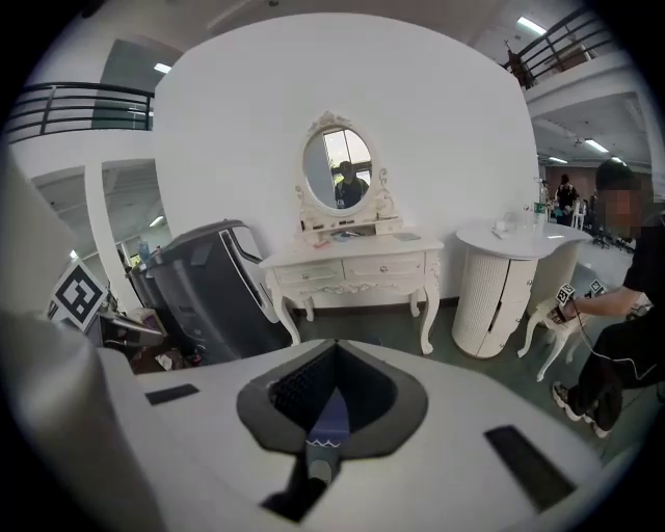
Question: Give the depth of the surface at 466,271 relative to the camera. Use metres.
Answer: 0.768 metres

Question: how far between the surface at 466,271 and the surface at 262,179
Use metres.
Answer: 1.516 metres

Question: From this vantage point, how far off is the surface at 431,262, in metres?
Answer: 0.686 metres

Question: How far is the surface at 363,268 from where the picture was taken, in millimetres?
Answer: 765 millimetres

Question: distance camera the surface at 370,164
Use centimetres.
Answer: 90.8 centimetres

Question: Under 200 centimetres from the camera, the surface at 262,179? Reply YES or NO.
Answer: YES

